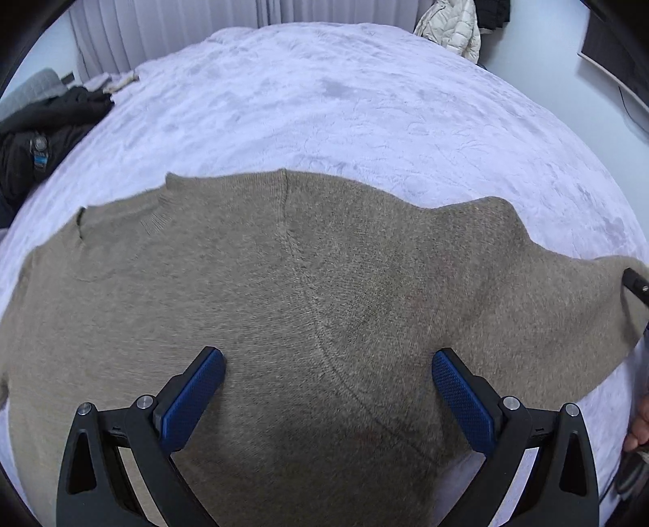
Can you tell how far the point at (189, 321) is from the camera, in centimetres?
Somewhere near 12.3 cm.

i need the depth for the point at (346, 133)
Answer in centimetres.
About 19.4 cm from the camera.

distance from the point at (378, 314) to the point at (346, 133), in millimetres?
About 162 mm, straight-line.

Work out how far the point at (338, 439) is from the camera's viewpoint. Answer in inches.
Looks like 3.7 in.

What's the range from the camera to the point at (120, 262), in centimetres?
Somewhere near 14.2 cm.

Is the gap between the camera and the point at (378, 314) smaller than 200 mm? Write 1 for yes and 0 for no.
1

